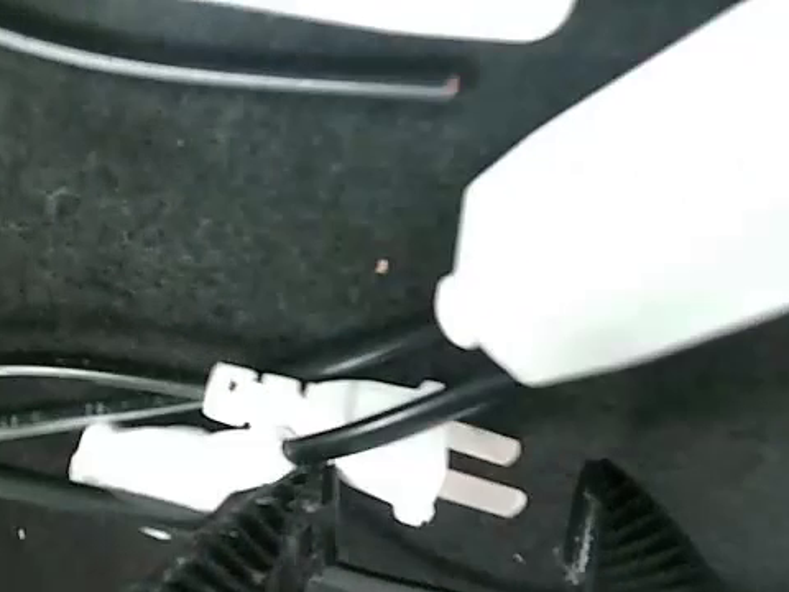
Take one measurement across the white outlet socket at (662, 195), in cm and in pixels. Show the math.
Actual size ~ 3.0 cm
Endpoints: (622, 77), (711, 335)
Size in pixels = sqrt((711 - 622)**2 + (335 - 77)**2) = 273 px
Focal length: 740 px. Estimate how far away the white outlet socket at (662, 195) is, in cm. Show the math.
Depth = focal length * actual size / size in pixels = 740 * 3.0 / 273 = 8.1 cm
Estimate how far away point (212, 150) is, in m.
0.104
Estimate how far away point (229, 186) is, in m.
0.107
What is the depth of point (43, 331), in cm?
12.2
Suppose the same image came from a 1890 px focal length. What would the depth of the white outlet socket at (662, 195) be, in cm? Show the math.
Depth = focal length * actual size / size in pixels = 1890 * 3.0 / 273 = 20.8 cm
